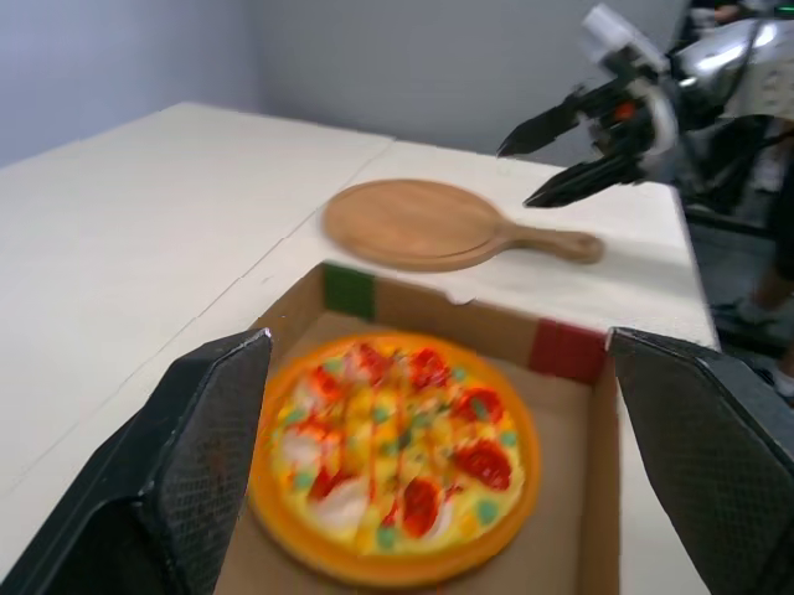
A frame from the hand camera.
How much is the width of the pizza?
Answer: The breadth of the pizza is about 149 mm.
ok so the wooden peel and the pizza, which one is further away from the camera in this shot
Answer: Of the wooden peel and the pizza, the one with the larger depth is the wooden peel.
Need depth of the pale wooden handle from the camera.
Answer: The estimated depth of the pale wooden handle from the camera is 484 mm.
